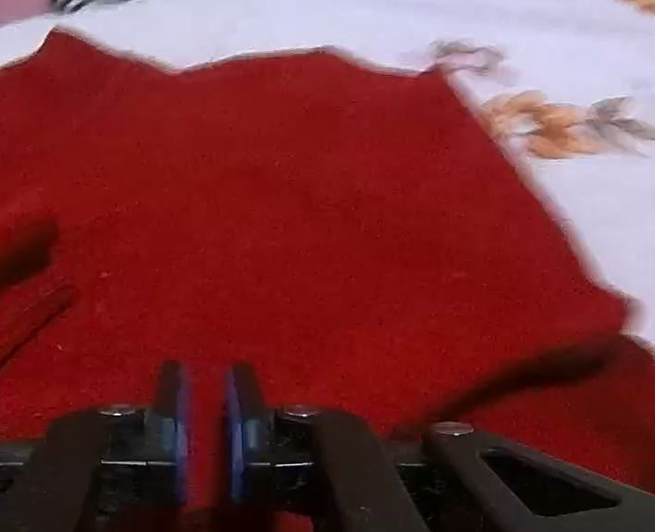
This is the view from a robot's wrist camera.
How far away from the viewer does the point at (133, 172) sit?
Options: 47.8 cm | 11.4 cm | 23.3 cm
23.3 cm
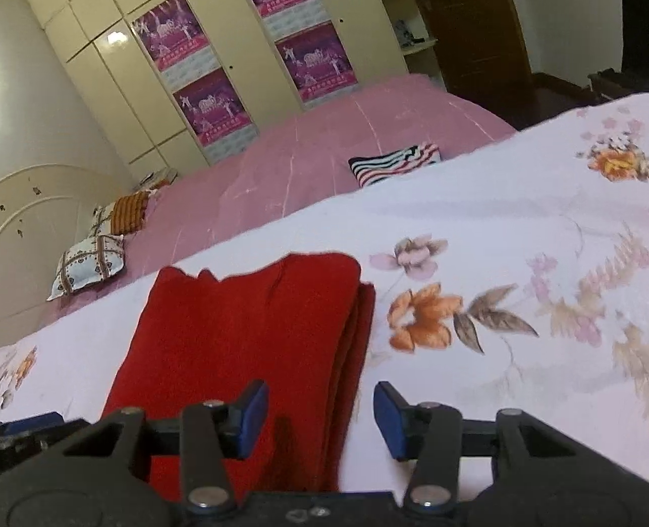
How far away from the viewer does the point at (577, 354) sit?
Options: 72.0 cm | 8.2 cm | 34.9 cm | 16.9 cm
16.9 cm
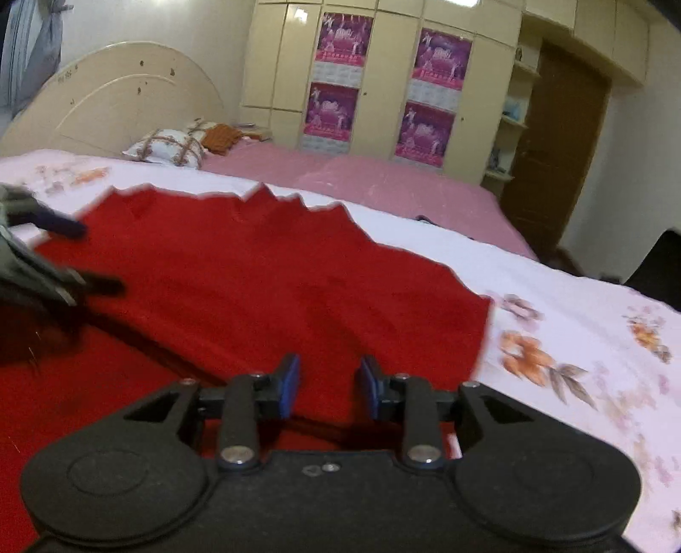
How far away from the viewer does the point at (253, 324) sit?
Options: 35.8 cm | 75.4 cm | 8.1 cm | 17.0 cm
17.0 cm
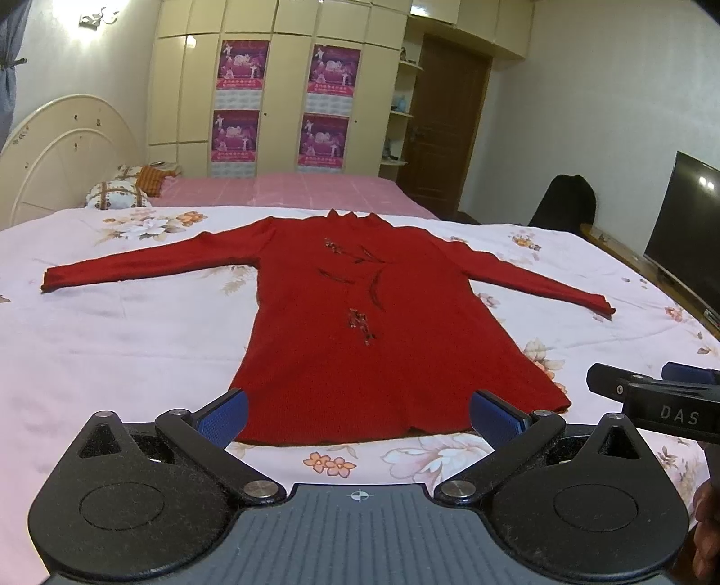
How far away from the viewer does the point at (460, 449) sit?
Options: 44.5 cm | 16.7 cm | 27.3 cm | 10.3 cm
27.3 cm
